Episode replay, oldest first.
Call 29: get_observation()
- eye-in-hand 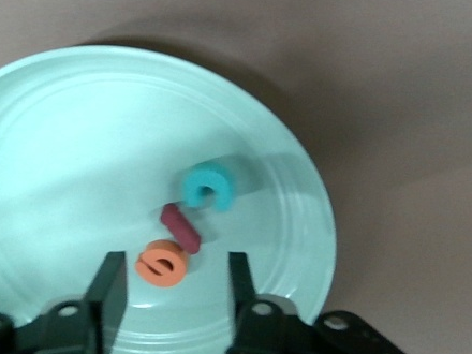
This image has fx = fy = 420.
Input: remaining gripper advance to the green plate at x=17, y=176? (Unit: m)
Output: About 0.045 metres.
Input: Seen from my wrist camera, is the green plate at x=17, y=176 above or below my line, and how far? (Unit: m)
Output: Up 0.029 metres.
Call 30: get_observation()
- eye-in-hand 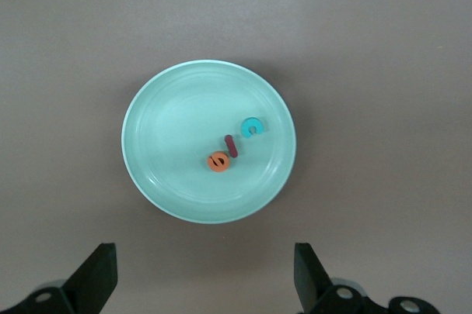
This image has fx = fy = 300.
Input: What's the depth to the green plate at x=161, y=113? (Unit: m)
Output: About 0.348 metres.
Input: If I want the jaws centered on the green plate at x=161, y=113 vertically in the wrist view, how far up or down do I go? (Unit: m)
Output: Up 0.072 metres.
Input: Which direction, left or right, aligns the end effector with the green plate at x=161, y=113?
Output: Left.
